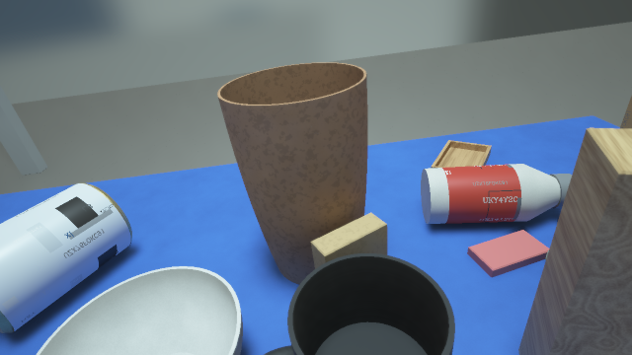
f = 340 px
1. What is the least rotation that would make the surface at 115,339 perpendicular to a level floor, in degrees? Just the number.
37
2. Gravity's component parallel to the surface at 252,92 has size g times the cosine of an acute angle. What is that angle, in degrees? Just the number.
0
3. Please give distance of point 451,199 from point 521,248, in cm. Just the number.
6
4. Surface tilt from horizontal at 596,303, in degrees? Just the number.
90
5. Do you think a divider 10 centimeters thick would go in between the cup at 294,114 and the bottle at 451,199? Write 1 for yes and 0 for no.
0
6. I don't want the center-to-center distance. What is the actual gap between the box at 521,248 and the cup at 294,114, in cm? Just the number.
9
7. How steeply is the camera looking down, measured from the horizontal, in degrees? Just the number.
30
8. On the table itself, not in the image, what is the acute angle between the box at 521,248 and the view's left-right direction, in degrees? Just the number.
17
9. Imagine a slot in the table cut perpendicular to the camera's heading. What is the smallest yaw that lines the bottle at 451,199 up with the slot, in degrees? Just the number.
6
